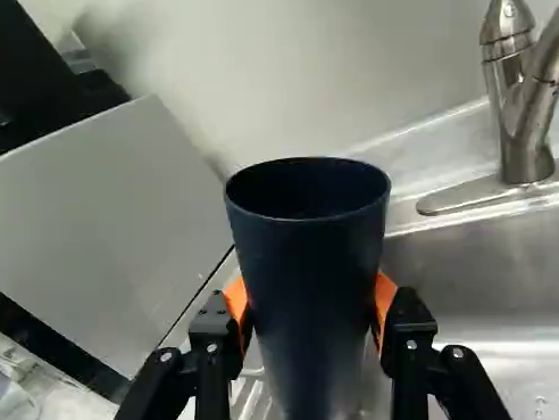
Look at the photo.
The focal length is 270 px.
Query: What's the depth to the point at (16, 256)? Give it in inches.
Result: 12.4 inches
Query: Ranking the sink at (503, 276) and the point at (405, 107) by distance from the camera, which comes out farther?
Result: the point at (405, 107)
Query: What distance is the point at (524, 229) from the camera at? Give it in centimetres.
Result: 28.9 centimetres
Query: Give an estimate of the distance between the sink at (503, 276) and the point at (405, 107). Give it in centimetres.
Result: 28.2 centimetres
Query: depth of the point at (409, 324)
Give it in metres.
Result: 0.115 metres
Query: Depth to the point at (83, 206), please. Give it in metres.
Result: 0.376 metres
